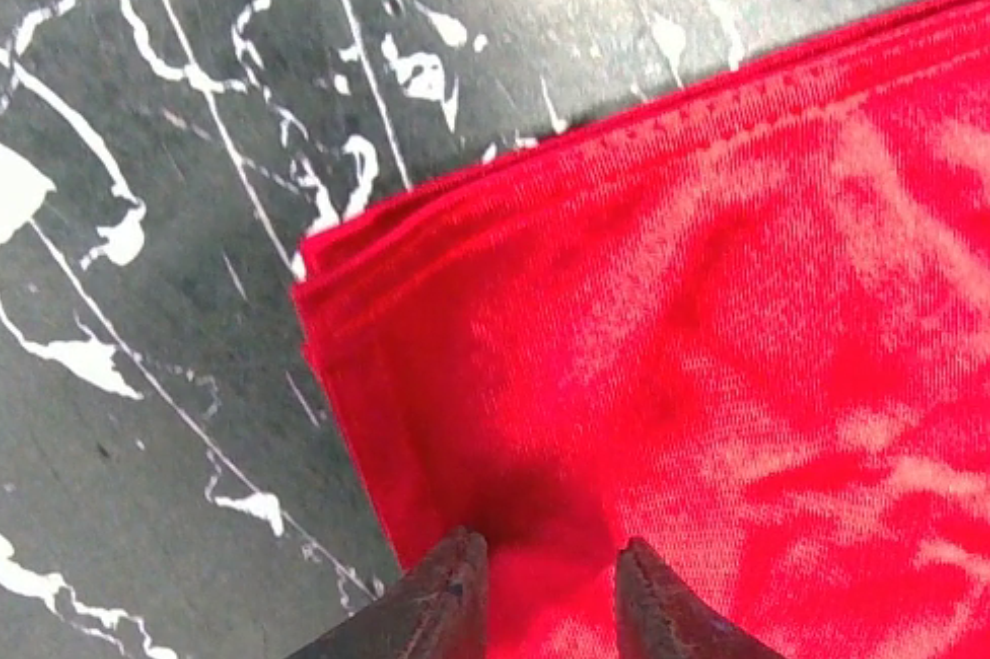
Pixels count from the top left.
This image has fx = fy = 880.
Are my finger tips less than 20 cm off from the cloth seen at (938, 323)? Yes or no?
Yes
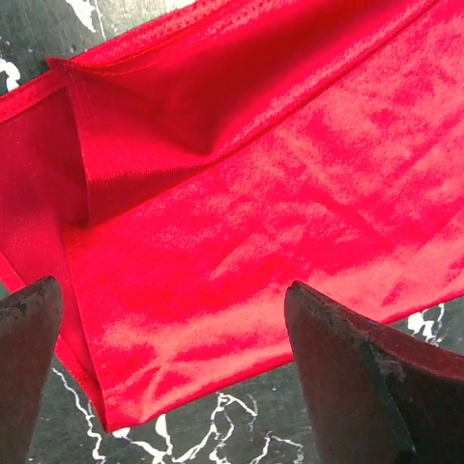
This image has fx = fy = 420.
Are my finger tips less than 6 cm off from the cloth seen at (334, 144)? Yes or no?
No
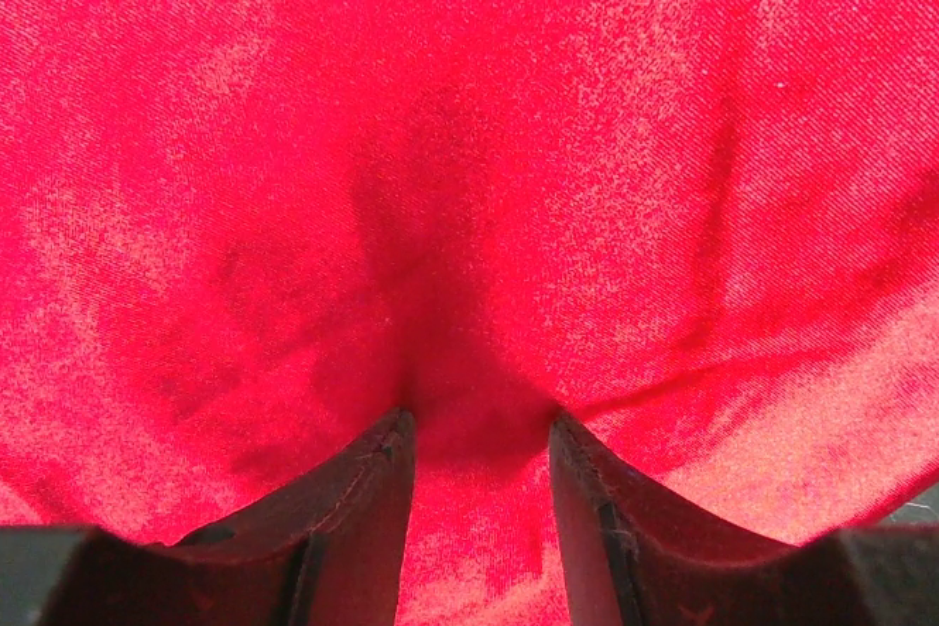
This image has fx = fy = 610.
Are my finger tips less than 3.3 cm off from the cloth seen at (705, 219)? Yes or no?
No
